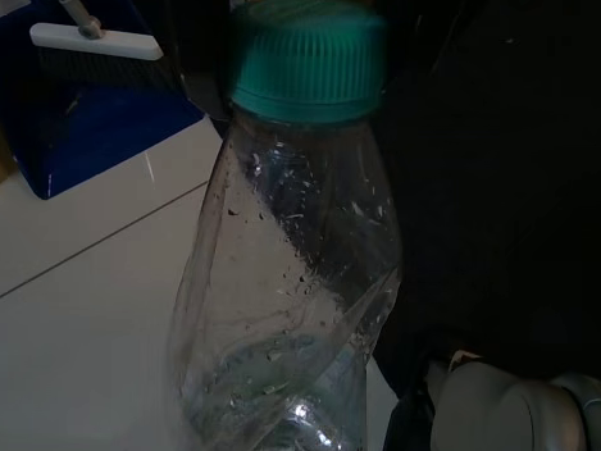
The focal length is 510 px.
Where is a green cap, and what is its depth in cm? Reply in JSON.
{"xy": [309, 53], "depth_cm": 7.9}
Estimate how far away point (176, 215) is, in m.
0.697
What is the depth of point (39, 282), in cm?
65.5
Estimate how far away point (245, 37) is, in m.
0.083
